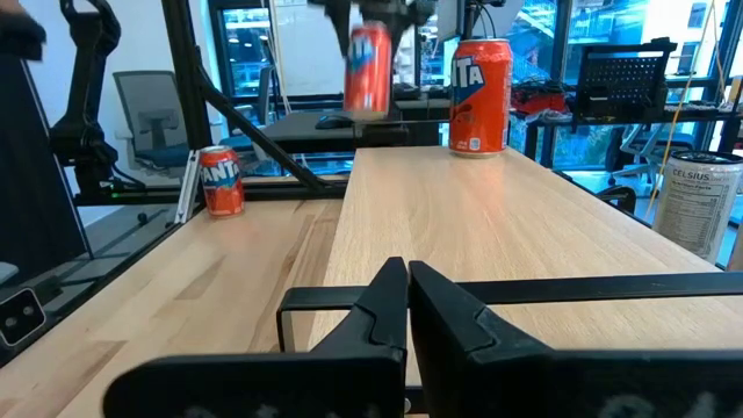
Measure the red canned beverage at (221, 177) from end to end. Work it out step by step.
Actual span ≈ 12.9 cm
Edge pixels: (216, 145), (227, 215)
Apparent span = √((227 - 216)² + (215 - 145)²) = 71 px
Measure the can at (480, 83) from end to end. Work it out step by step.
Actual span ≈ 12.1 cm
Edge pixels: (476, 157), (483, 40)
Apparent span = √((483 - 476)² + (157 - 40)²) = 117 px
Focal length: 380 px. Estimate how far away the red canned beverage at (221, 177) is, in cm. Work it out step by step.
Distance = focal length · actual span / apparent span = 380 · 12.9 / 71 = 69.0 cm
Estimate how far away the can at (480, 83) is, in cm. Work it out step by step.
Distance = focal length · actual span / apparent span = 380 · 12.1 / 117 = 39.3 cm
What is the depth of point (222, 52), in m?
3.408
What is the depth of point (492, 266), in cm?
19.4
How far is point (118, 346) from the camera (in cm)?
36.2
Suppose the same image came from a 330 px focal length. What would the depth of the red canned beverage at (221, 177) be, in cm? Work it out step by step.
Distance = focal length · actual span / apparent span = 330 · 12.9 / 71 = 60.0 cm
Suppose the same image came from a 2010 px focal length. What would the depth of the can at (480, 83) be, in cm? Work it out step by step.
Distance = focal length · actual span / apparent span = 2010 · 12.1 / 117 = 207.9 cm
